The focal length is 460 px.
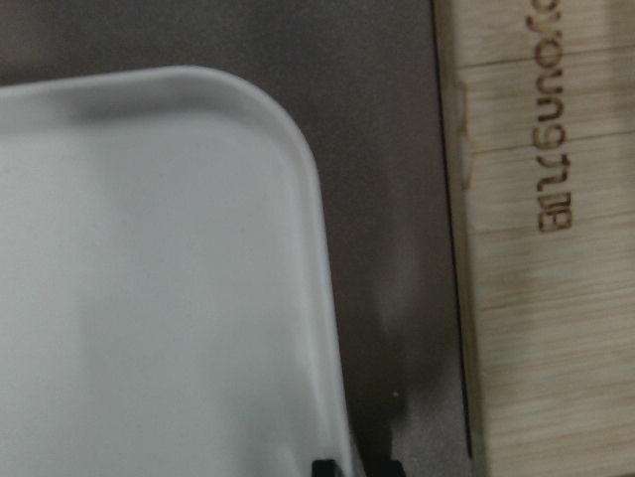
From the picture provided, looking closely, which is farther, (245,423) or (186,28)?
(245,423)

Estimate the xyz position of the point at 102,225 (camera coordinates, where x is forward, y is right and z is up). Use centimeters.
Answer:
(13.6, -6.4, 0.4)

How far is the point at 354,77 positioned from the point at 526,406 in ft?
0.366

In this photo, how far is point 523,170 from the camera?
0.413 ft

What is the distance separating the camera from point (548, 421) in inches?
5.53

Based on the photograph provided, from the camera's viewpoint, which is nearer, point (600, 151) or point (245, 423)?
point (600, 151)

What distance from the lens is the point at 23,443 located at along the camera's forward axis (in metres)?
0.145

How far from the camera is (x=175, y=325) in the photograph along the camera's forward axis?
0.468 feet

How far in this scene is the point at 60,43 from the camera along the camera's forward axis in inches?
5.01

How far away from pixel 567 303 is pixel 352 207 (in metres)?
0.069

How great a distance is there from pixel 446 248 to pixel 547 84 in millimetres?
54

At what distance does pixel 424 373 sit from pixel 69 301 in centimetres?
11.4

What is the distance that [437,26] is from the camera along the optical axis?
0.130 metres

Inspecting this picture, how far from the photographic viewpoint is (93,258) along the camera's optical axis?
138 millimetres

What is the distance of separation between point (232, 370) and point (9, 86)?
0.344ft

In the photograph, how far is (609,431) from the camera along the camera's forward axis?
0.468 ft

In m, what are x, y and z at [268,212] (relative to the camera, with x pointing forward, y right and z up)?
(0.139, -0.015, 0.008)

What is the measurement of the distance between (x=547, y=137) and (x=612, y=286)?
49mm

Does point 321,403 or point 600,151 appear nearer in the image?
point 600,151

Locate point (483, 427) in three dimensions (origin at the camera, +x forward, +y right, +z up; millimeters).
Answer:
(141, 51, -59)

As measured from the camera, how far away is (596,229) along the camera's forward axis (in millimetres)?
130
